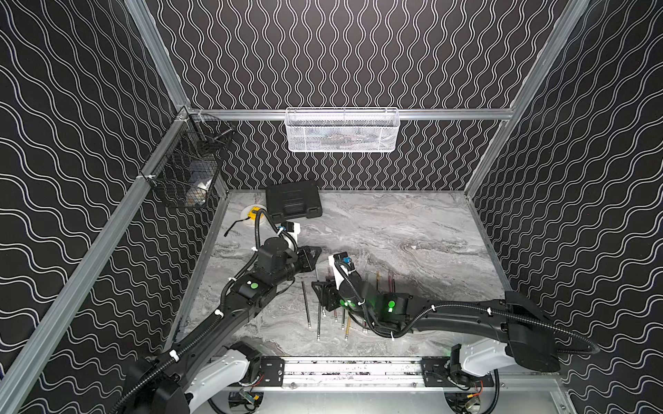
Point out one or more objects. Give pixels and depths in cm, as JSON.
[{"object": "dark grey pencil", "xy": [305, 302], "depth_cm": 89.1}, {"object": "black plastic tool case", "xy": [299, 199], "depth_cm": 114.1}]
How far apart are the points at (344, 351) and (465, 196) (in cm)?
90.7
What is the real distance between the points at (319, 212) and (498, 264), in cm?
76.4
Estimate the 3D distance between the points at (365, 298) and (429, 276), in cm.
51.6
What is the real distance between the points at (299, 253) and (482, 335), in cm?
43.9
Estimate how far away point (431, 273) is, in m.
0.964
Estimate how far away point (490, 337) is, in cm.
45.5
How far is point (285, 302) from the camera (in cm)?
89.7
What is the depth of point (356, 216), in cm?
115.3
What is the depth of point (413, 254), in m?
1.024
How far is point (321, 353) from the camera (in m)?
0.798
